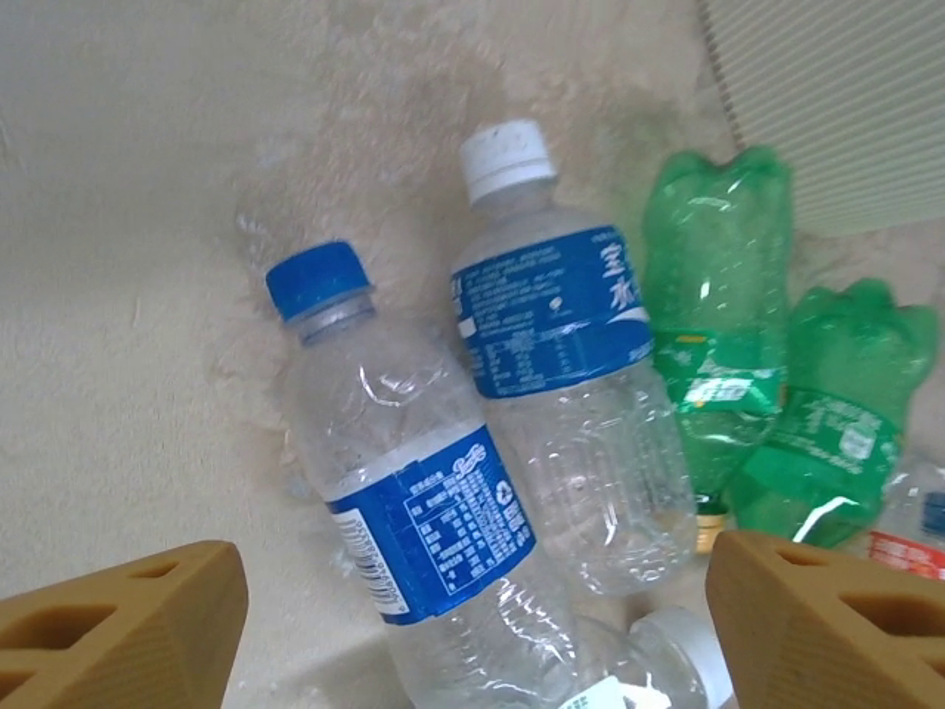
Does the green bottles at (724, 340) fall inside the left half of the frame?
=> no
Would the test x < width / 2 evaluate to true for the green bottles at (724, 340)?
=> no
If y coordinates were measured upward from the bottom edge of the photo, which of the blue-labelled bottles at (428, 488) or the green bottles at (724, 340) would have the larger y?
=> the green bottles
